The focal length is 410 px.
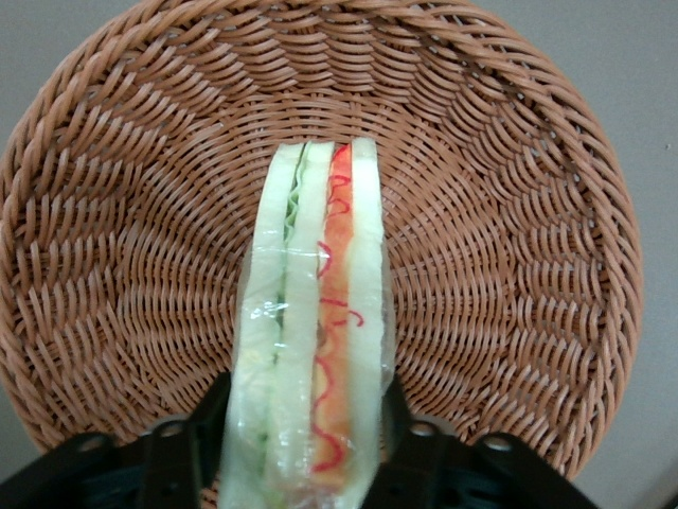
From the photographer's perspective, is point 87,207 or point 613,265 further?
point 87,207

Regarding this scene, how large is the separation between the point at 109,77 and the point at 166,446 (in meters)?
0.147

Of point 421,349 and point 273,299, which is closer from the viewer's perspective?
point 273,299

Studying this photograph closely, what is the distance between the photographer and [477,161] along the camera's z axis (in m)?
0.206

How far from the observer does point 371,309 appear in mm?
136

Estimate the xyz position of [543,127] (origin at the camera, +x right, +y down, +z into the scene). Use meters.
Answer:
(0.082, -0.054, 0.166)

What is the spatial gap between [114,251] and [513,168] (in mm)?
209

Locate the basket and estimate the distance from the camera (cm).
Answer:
(510,211), 20.7 cm

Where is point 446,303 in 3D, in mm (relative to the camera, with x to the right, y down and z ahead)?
(56, 23, 219)

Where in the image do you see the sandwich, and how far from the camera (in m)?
(309, 328), 0.131 m

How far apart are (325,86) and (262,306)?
0.121 m

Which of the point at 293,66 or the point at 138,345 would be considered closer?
the point at 293,66

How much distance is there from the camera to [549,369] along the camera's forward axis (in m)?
0.202

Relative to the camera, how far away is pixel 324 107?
20.3cm

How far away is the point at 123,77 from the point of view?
17.2 centimetres

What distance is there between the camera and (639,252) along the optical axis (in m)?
0.170

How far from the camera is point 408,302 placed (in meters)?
0.221

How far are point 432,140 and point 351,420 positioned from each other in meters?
0.143

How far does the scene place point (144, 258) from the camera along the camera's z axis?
0.221m
